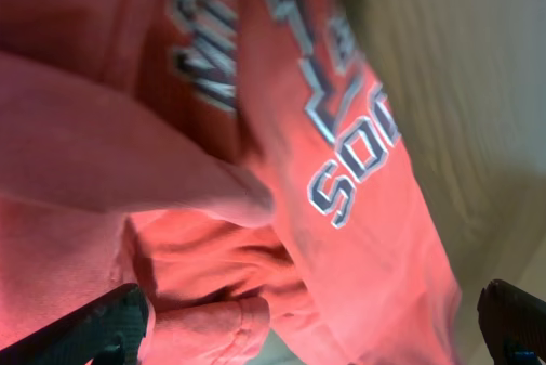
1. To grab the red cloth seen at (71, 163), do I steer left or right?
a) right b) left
b)
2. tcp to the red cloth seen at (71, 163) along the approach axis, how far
13mm
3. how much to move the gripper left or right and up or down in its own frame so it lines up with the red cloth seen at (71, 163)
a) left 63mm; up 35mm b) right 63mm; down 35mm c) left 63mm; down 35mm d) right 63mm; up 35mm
a)
